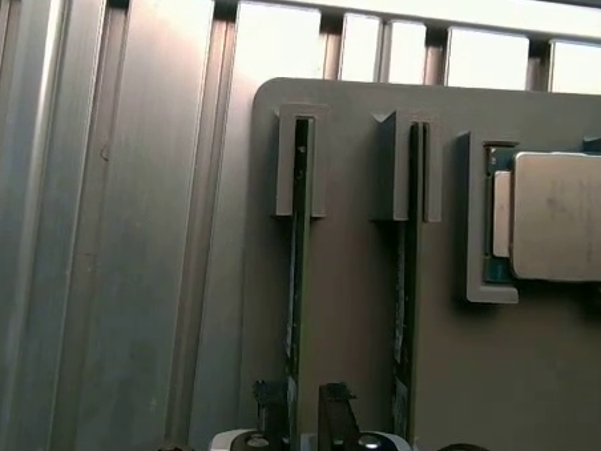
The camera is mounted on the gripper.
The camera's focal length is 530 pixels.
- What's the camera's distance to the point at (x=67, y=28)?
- 18.7 centimeters
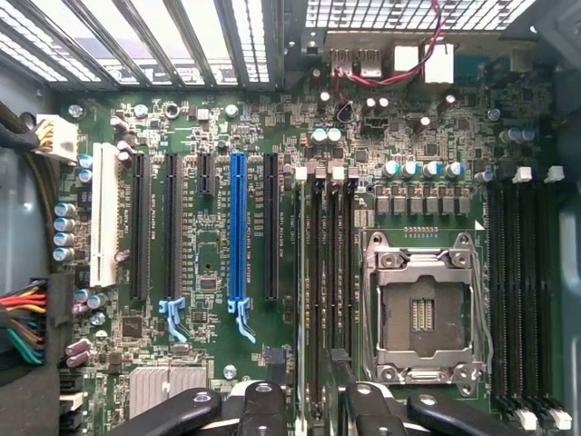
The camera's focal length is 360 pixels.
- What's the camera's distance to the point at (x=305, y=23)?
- 19.2 centimeters
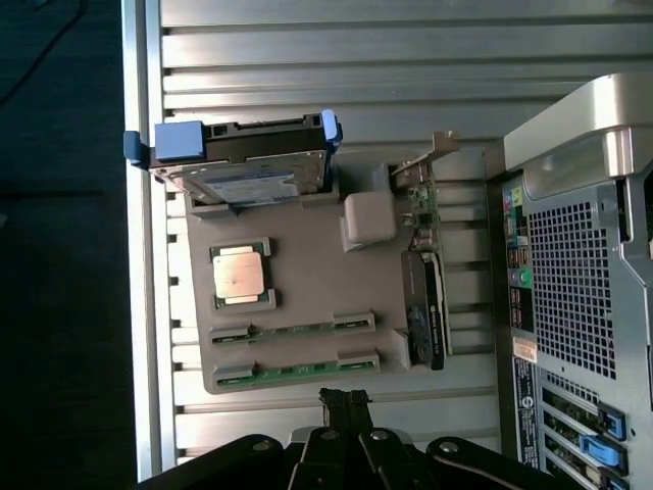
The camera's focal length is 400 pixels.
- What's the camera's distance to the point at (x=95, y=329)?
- 120.2 centimeters
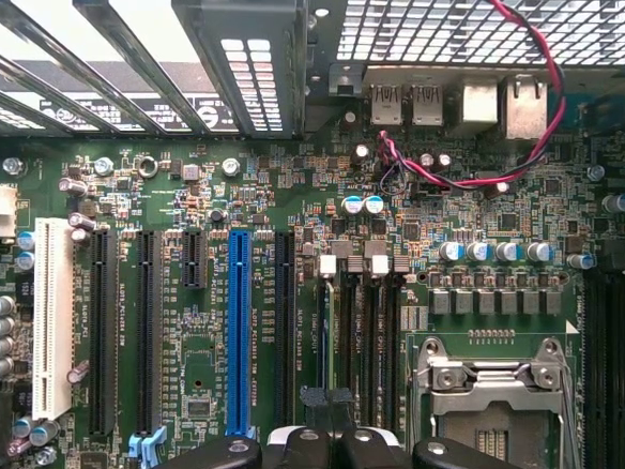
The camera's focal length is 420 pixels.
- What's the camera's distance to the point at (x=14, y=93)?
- 14.2 centimeters
